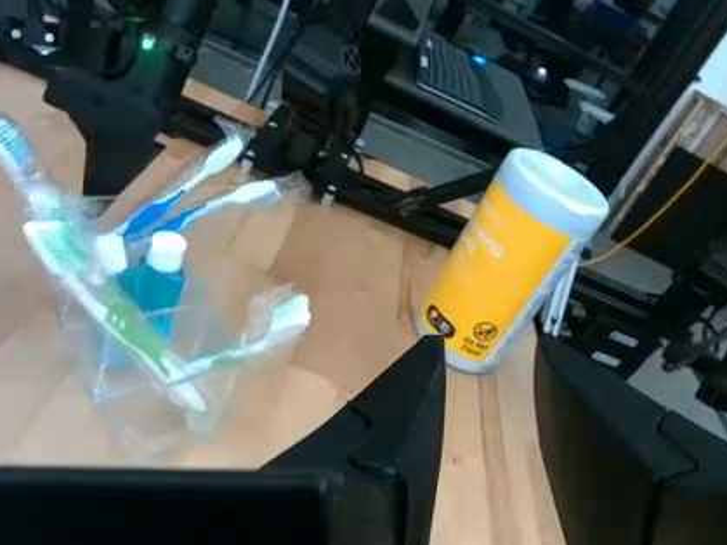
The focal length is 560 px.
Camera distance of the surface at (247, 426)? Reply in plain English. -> In camera coordinates, the surface at (247, 426) has a depth of 43.3 centimeters.
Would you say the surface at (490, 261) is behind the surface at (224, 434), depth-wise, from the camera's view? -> Yes.
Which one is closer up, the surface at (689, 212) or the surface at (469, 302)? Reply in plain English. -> Of the surface at (469, 302) and the surface at (689, 212), the one nearer the lens is the surface at (469, 302).
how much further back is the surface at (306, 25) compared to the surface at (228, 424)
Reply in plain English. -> Subtracting the depth of the surface at (228, 424) from that of the surface at (306, 25) gives 21.8 centimeters.
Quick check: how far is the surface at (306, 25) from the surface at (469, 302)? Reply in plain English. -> The surface at (306, 25) and the surface at (469, 302) sit about 37.0 centimeters from each other.
